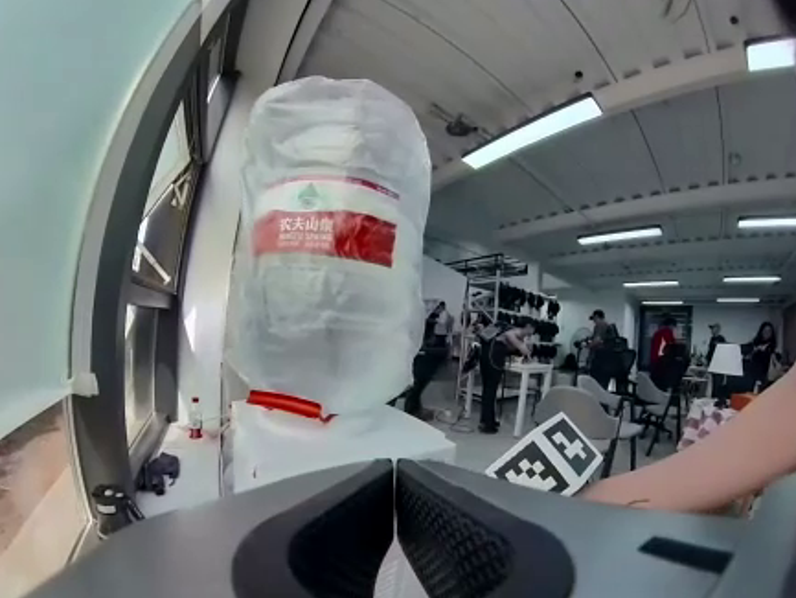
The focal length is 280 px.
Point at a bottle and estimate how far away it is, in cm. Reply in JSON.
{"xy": [331, 264], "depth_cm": 30.0}
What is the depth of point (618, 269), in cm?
417.6
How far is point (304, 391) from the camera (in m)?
0.318
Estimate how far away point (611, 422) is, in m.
1.178
